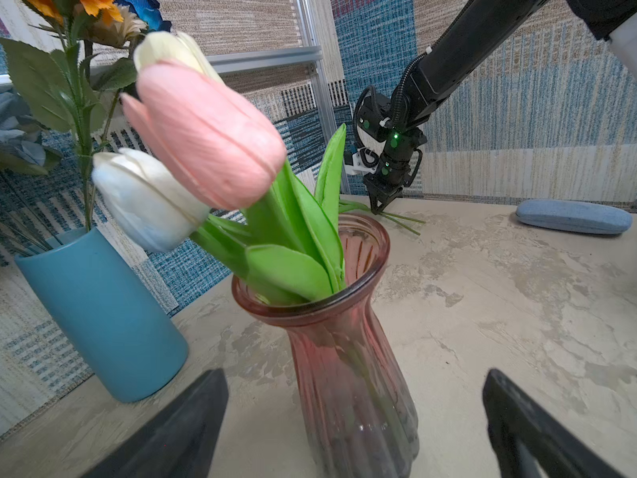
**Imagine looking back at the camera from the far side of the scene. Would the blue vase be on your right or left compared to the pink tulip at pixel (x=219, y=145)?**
Right.

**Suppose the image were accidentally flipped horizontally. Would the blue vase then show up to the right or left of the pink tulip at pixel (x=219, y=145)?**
Right.

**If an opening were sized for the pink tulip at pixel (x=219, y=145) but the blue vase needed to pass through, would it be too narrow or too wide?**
Too narrow.

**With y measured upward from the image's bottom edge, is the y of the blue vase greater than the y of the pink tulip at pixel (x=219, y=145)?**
No.

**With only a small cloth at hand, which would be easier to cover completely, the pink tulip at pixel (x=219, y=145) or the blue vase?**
The pink tulip.

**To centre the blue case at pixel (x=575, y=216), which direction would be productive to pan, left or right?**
Right.

